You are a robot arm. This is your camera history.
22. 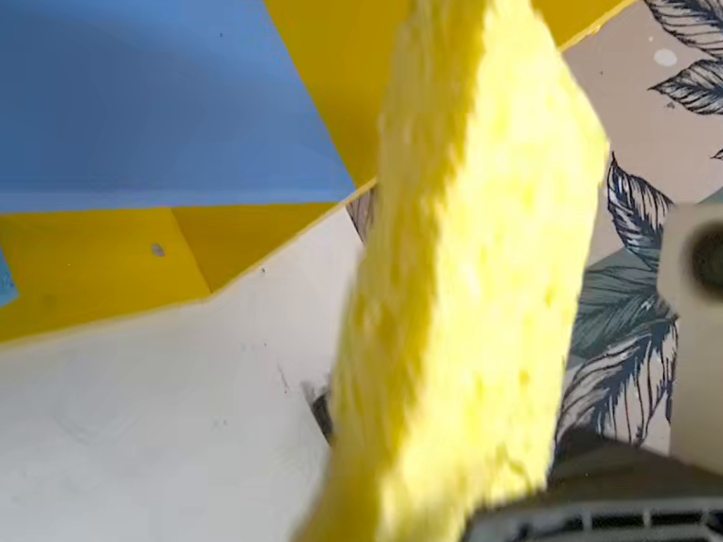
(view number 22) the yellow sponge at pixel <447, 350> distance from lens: 9.8 centimetres
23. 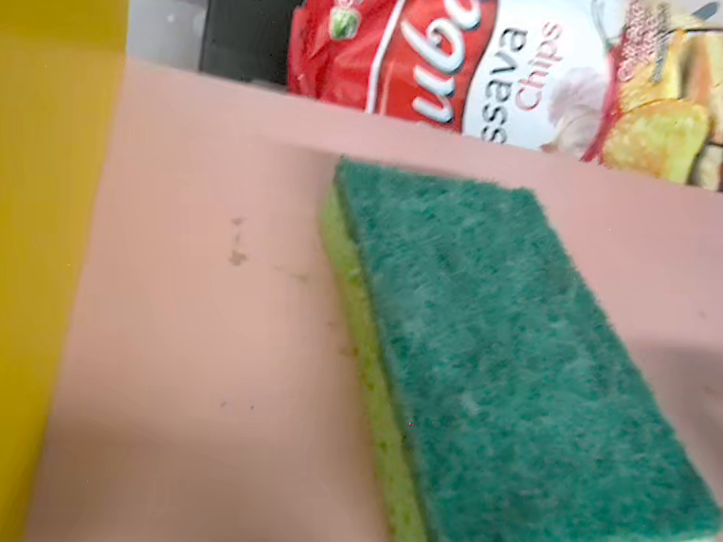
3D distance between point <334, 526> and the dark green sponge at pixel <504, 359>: 5.3 centimetres
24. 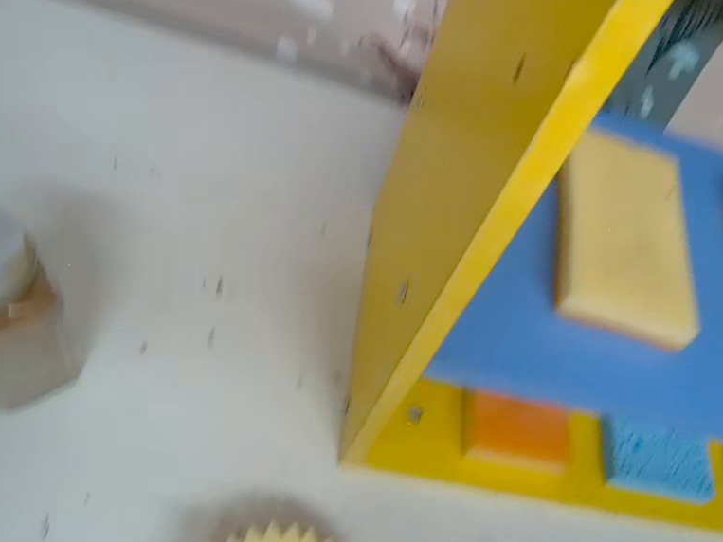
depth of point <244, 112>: 53.4 centimetres
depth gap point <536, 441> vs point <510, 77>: 19.4 centimetres
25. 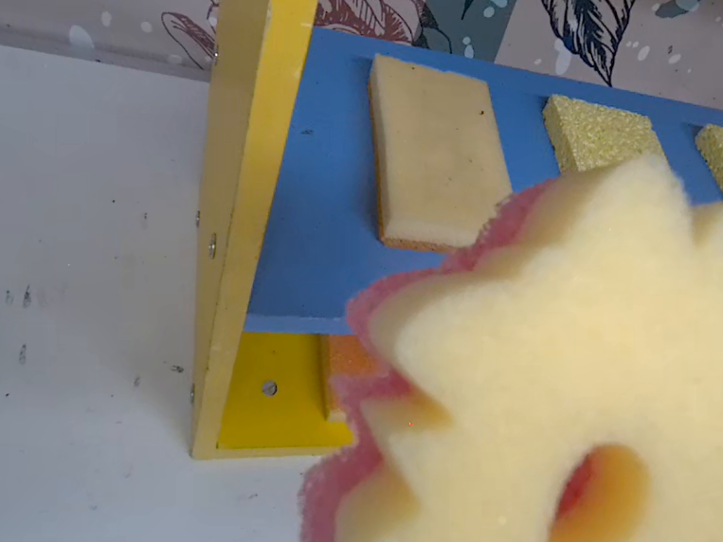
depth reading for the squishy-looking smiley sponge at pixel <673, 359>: 8.0 centimetres
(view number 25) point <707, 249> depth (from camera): 8.1 centimetres
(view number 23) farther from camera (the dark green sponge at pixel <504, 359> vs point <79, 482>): The dark green sponge at pixel <504, 359>
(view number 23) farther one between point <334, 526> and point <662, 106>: Point <662, 106>
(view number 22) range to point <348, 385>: 9.6 centimetres
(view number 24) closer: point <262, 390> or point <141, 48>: Point <262, 390>
